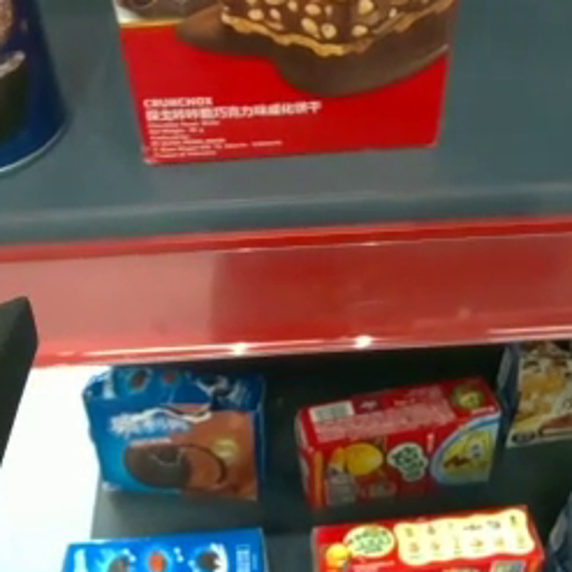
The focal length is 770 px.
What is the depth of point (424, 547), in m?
0.512
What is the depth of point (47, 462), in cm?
126.9
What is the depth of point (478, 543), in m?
0.512
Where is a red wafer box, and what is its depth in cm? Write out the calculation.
Position in the image: (399, 443)
Endpoints: (299, 458), (498, 428)
Size in the image = √((498 - 299)² + (458 - 428)²) = 201 px
Actual size ≈ 15.3 cm
Distance from the camera = focal length · actual size / size in the image = 770 · 15.3 / 201 = 58.6 cm
